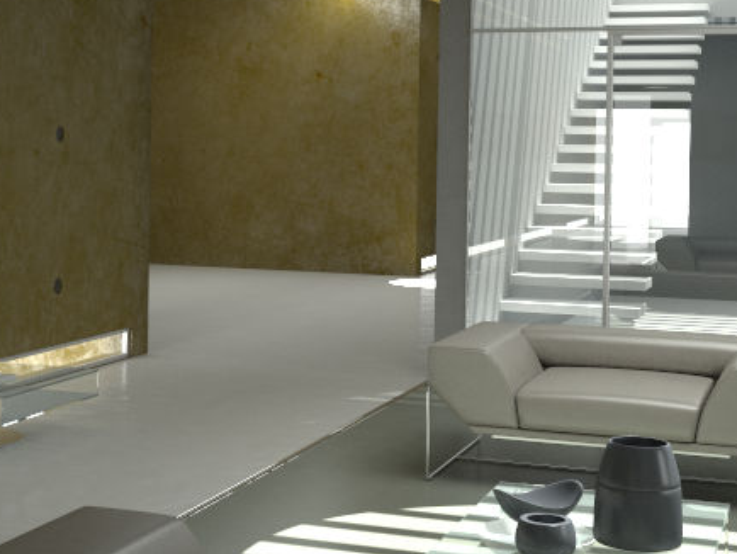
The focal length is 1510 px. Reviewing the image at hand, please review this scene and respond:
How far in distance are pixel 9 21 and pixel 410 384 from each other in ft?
10.3

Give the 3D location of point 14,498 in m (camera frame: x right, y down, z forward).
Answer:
(-1.39, 0.87, 5.89)

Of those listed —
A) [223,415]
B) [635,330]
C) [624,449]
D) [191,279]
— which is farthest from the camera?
[191,279]

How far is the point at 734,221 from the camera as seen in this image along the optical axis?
8.65m

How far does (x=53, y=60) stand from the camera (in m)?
8.62

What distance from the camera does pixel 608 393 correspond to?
624cm

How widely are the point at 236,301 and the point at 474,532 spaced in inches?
350

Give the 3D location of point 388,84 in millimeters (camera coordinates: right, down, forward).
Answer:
(215, -2129, 16597)

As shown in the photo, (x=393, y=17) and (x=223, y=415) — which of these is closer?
(x=223, y=415)

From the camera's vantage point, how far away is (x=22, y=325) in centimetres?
845

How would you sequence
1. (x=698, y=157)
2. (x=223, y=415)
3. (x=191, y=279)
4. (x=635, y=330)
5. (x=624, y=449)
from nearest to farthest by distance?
(x=624, y=449), (x=635, y=330), (x=223, y=415), (x=698, y=157), (x=191, y=279)

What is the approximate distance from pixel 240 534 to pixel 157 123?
12.4 metres

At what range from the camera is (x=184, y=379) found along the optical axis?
8982mm

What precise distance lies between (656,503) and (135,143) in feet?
19.1

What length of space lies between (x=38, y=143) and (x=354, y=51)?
8.53 metres

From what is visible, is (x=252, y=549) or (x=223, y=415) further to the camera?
(x=223, y=415)

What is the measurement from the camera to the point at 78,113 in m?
8.96

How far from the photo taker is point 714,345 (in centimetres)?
680

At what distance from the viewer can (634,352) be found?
6.88m

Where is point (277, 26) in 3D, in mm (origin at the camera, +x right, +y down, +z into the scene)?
(-1026, -2837, 16905)

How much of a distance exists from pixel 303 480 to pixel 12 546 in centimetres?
339

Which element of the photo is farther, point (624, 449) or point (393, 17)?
point (393, 17)

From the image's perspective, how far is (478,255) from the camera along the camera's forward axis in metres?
9.13
